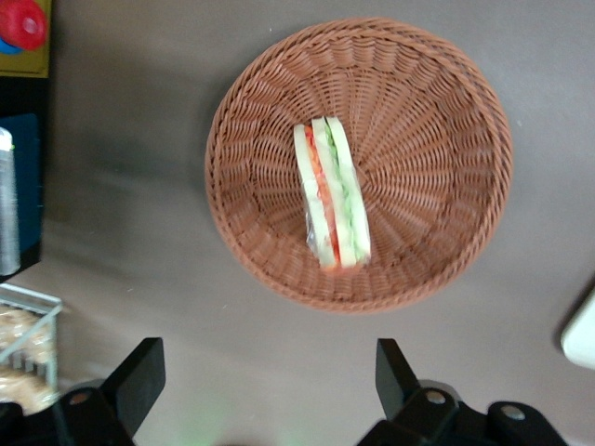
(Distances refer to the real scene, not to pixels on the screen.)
**Question:** how far apart the spot at 422,134 and the spot at 437,108
Reply in plain English.
**Answer:** Straight-line distance, the spot at 422,134 to the spot at 437,108: 2.8 cm.

**Question:** From where this photo was taken, how far away is the basket at 464,232? Answer in a sentence.
**Answer:** The distance from the camera to the basket at 464,232 is 37.1 cm.

**Question:** What distance is there between the spot at 383,184 and the spot at 272,316? Answer in a sentence.
**Answer:** Going straight from the spot at 383,184 to the spot at 272,316 covers 23.6 cm.

